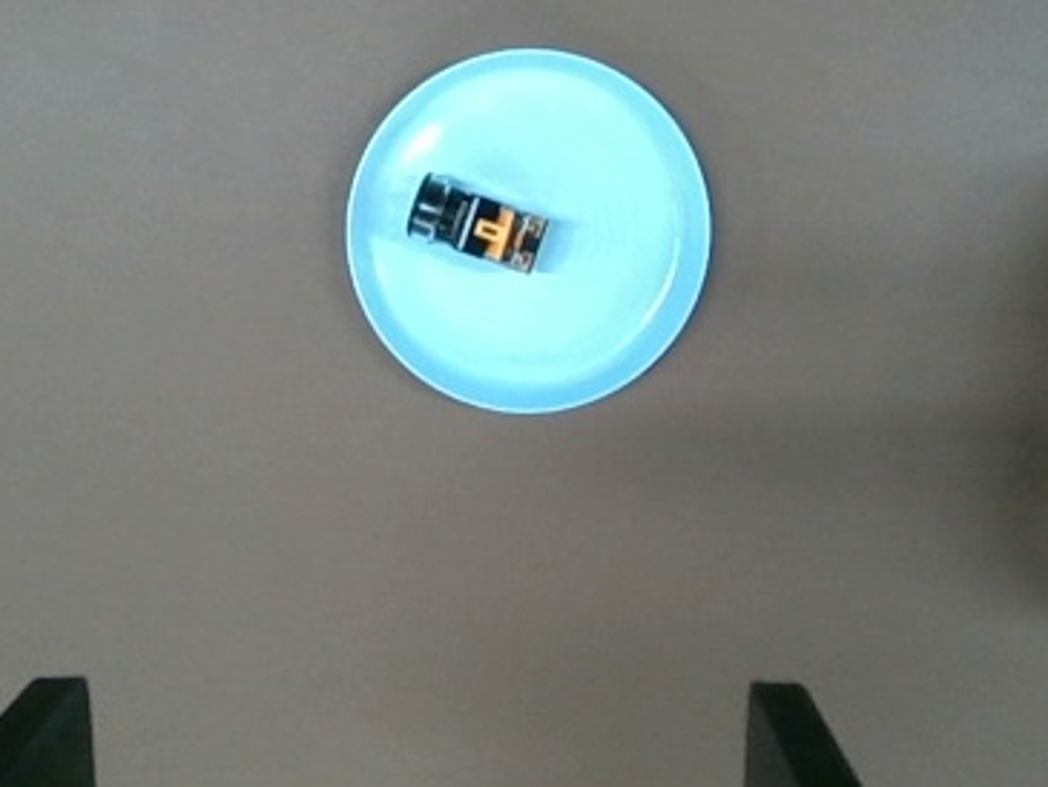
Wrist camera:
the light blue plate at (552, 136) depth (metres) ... 0.575
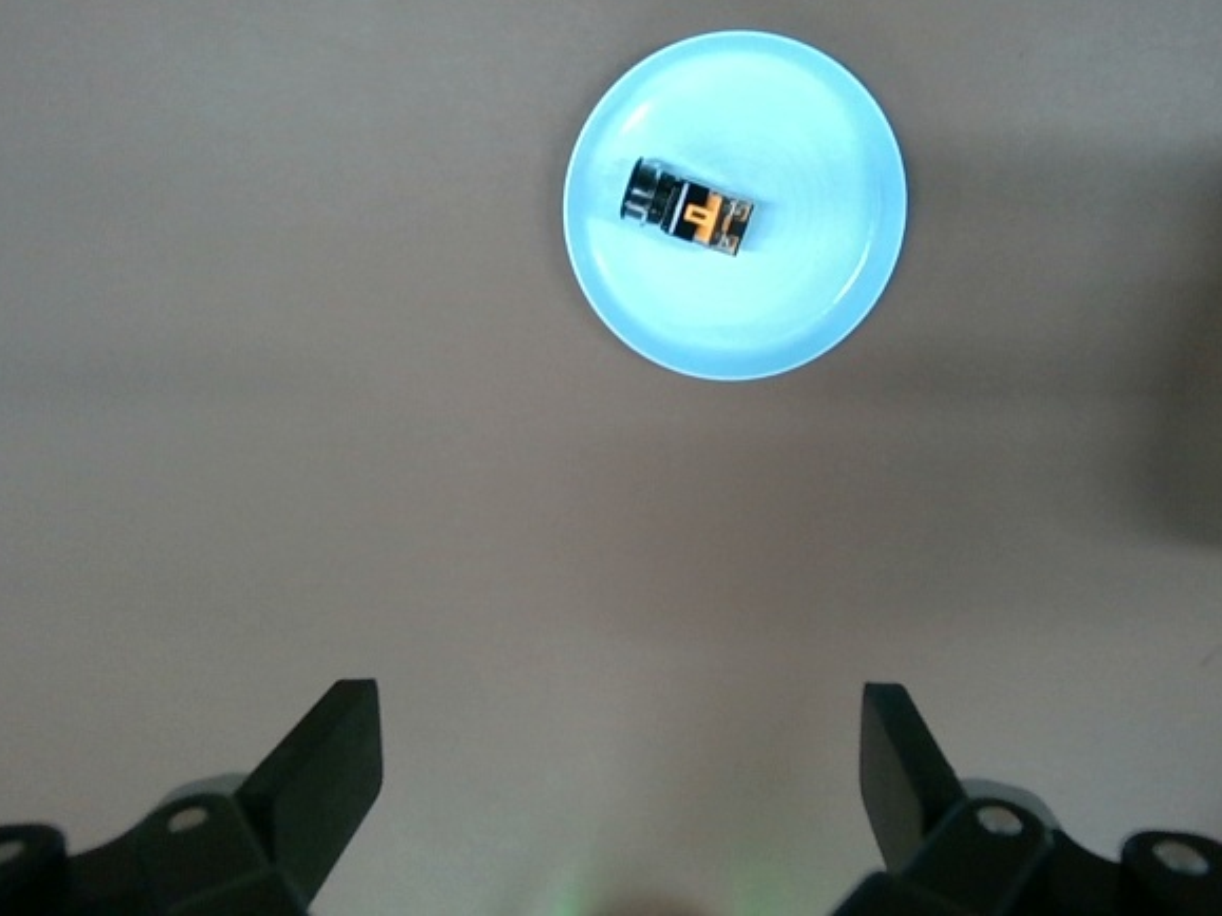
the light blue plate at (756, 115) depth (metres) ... 0.438
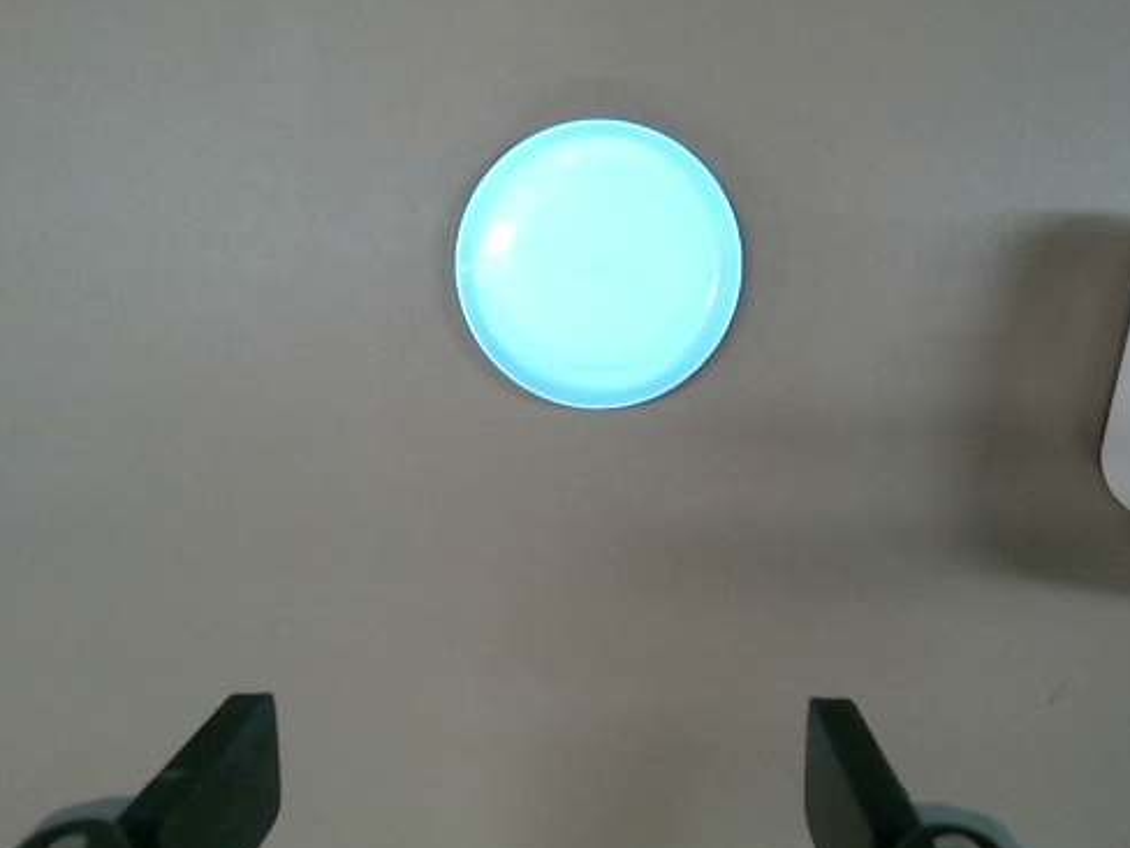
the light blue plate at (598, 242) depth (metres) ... 0.593
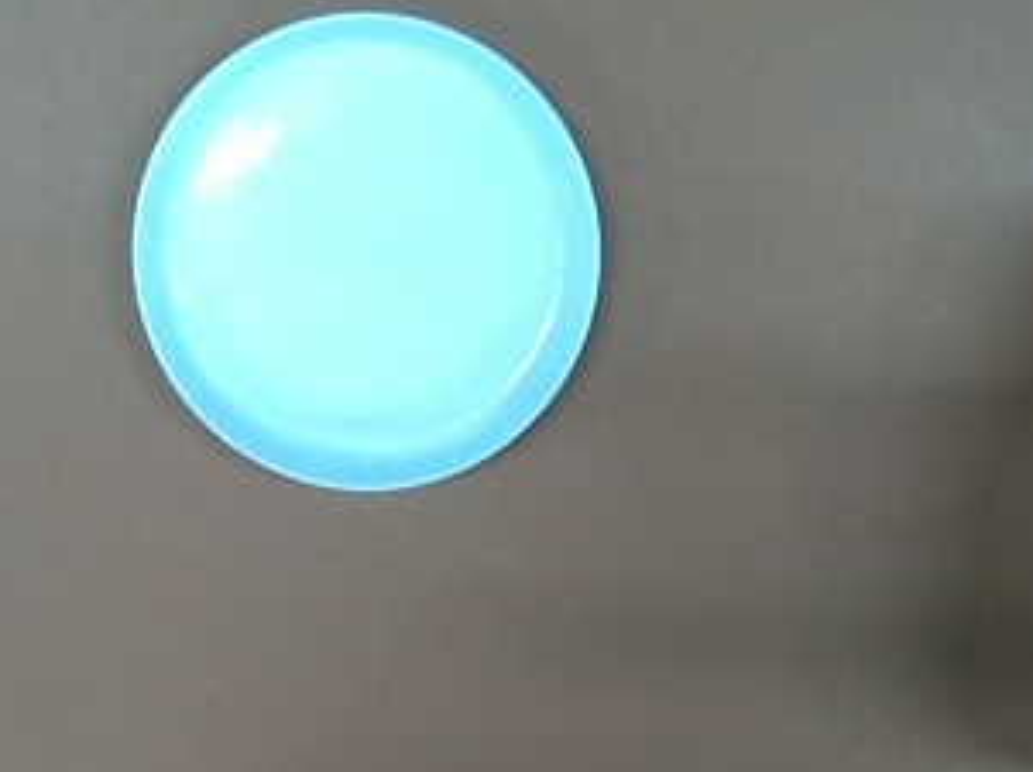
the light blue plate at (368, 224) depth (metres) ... 0.538
